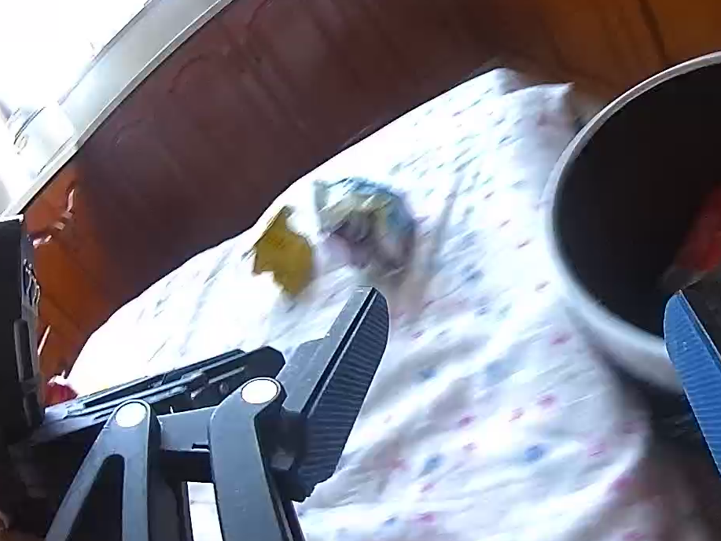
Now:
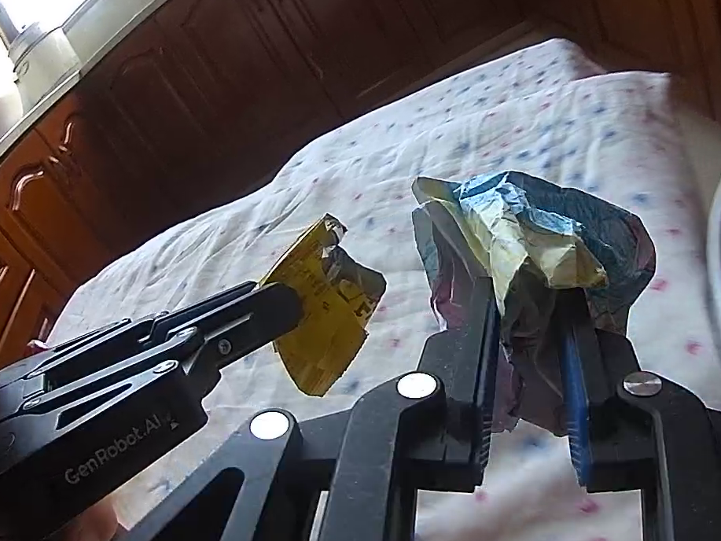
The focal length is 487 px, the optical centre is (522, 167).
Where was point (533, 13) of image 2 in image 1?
[500, 50]
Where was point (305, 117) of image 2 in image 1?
[293, 171]
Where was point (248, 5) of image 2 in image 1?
[228, 68]
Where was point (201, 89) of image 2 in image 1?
[192, 151]
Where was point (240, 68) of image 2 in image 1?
[227, 128]
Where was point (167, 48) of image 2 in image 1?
[156, 115]
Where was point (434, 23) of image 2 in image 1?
[405, 70]
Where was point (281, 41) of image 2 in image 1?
[263, 100]
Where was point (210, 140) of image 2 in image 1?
[205, 199]
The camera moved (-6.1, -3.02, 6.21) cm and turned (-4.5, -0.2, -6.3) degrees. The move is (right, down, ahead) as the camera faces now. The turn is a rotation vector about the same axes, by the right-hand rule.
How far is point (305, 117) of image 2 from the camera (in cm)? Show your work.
Same point in image 1: (293, 171)
Lens distortion: too large to triangulate
Estimated depth: about 145.8 cm
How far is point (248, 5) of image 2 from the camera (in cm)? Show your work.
Same point in image 1: (228, 68)
Lens distortion: too large to triangulate
Estimated depth: about 122.5 cm
